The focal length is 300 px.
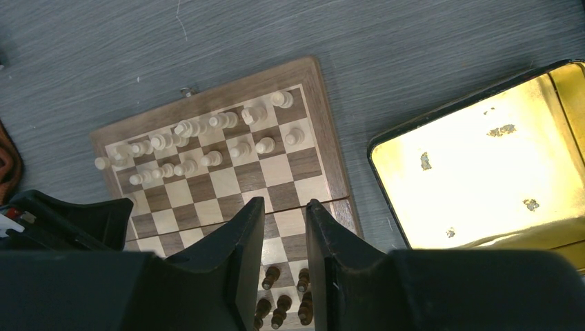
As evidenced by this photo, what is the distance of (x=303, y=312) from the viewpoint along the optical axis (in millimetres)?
304

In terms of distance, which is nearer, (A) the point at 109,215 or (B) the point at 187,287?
(B) the point at 187,287

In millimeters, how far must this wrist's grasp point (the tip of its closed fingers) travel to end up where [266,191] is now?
172

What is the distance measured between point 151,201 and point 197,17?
0.219 m

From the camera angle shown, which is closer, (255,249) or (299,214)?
(255,249)

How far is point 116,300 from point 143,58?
0.386 m

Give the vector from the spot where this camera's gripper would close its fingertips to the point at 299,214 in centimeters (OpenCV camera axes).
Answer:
(1.4, 3.0, 16.7)

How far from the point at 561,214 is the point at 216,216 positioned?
13.65 inches

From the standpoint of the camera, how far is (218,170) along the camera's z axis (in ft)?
1.080

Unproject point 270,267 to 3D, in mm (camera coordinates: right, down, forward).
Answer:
(-20, 110, 335)

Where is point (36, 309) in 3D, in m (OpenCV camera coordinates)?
(-0.026, 0.014, 0.030)

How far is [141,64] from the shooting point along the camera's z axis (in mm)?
355

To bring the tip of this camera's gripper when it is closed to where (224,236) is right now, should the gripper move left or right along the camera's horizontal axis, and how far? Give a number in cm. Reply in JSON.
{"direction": "left", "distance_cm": 1.7}

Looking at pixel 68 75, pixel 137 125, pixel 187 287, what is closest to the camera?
pixel 187 287

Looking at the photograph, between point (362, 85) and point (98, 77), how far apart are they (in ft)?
1.058

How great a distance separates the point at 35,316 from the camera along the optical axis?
0.030 metres

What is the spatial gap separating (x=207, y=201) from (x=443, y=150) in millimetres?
255

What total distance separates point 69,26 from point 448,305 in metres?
0.485

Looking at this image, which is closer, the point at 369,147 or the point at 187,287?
the point at 187,287

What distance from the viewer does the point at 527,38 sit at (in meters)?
0.262

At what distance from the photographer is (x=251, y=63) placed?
324mm

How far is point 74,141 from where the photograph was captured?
39.9cm

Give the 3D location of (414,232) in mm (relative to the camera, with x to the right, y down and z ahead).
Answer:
(133, 66, 314)

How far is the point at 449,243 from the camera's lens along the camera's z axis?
1.009 ft

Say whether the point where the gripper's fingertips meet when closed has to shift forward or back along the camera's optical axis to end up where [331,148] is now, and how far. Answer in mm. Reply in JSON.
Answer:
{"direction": "forward", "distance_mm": 146}

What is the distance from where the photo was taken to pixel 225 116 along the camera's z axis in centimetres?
28.7

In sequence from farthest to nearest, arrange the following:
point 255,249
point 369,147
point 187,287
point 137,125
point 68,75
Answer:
point 68,75, point 137,125, point 369,147, point 255,249, point 187,287
